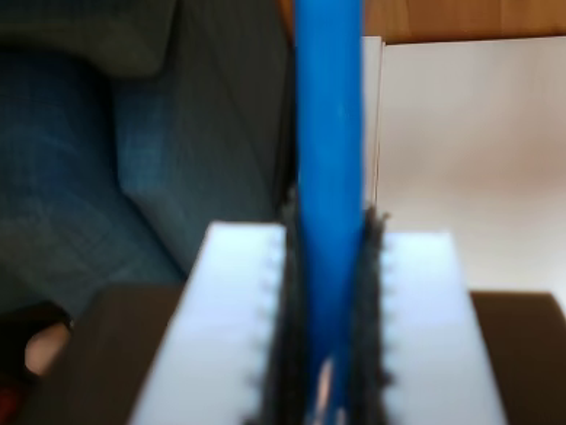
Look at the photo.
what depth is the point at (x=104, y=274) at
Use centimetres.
123.3 cm.
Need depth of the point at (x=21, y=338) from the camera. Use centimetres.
290.1 cm.
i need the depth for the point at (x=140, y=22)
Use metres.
1.216 m.
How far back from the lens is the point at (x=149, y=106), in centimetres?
128.4 cm.
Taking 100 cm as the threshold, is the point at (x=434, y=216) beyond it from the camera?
Yep.
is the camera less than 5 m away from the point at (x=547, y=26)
Yep.
